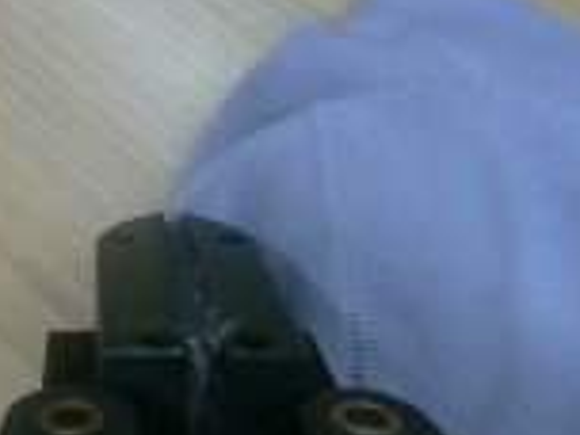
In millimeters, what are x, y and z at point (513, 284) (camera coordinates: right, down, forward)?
(24, 8, 101)

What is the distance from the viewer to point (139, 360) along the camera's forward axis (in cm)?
7.6

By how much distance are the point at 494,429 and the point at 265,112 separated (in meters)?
0.05

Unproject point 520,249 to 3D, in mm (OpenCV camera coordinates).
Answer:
(25, 4, 102)

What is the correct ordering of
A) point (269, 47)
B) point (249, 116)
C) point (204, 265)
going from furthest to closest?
point (269, 47) → point (249, 116) → point (204, 265)

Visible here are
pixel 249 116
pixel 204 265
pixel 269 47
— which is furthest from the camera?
pixel 269 47

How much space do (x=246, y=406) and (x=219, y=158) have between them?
0.04m

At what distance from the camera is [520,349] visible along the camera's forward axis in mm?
99

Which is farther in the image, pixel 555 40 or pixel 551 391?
pixel 555 40

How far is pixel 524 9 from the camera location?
138mm

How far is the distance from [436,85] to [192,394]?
0.06 meters

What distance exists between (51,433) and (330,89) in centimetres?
5.9

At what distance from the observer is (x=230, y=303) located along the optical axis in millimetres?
84

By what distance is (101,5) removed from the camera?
0.13 metres

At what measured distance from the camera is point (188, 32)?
0.435 ft

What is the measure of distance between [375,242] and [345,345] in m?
0.01

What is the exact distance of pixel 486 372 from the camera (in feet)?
0.32

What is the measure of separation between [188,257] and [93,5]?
0.06 m

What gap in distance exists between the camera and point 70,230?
0.12m

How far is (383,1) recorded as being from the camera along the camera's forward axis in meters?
0.14

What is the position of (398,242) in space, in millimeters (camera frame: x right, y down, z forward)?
(12, 3, 100)

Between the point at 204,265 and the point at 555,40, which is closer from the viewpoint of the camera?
the point at 204,265
